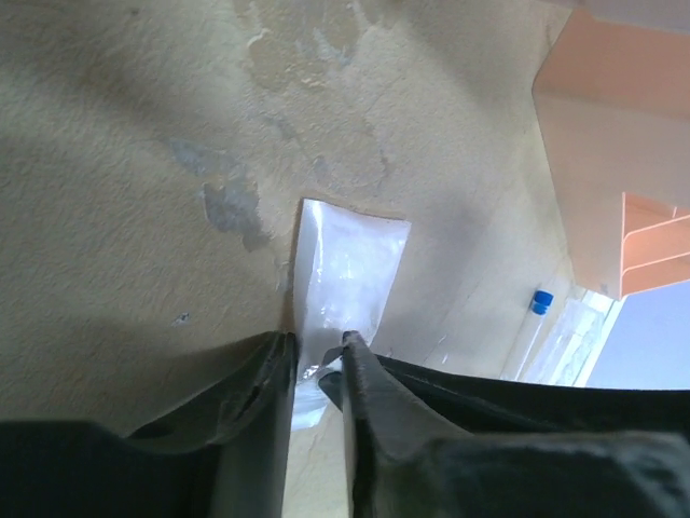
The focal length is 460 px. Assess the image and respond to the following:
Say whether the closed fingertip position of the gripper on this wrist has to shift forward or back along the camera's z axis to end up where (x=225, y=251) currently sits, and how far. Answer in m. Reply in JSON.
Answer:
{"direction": "back", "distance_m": 0.027}

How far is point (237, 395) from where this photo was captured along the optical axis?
0.090 meters

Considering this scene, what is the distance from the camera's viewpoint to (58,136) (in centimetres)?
8.3

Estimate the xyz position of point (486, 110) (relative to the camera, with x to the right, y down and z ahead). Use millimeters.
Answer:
(59, -62, 195)

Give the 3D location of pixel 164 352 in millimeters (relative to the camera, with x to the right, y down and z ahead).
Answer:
(-47, 24, 119)

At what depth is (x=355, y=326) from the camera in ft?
0.584

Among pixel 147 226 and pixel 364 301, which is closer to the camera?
pixel 147 226

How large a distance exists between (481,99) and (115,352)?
16.1cm

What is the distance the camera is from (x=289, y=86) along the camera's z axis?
0.116 metres

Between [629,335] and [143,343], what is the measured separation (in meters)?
0.847

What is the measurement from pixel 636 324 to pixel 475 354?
0.605m

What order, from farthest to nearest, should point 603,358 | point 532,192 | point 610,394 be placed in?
1. point 603,358
2. point 532,192
3. point 610,394

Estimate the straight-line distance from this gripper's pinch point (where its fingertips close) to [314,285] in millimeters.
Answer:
18

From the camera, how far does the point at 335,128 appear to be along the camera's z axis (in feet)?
0.437

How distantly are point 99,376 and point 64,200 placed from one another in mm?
44

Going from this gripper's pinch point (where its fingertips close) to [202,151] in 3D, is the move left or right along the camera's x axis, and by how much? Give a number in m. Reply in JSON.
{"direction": "left", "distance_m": 0.023}

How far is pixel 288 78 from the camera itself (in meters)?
0.115

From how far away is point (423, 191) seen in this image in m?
0.183

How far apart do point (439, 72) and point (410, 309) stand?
103 millimetres

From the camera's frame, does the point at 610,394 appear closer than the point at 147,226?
No

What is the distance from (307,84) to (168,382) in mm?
87

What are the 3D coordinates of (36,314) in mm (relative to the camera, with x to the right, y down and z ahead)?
(-62, 11, 91)

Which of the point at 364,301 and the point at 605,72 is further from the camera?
the point at 605,72

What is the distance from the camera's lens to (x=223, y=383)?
9.7 centimetres

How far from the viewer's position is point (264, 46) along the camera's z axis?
0.107 meters

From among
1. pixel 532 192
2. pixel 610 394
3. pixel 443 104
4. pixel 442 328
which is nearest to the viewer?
pixel 610 394

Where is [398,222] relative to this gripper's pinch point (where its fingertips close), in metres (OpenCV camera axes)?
(0.029, -0.040, 0.028)
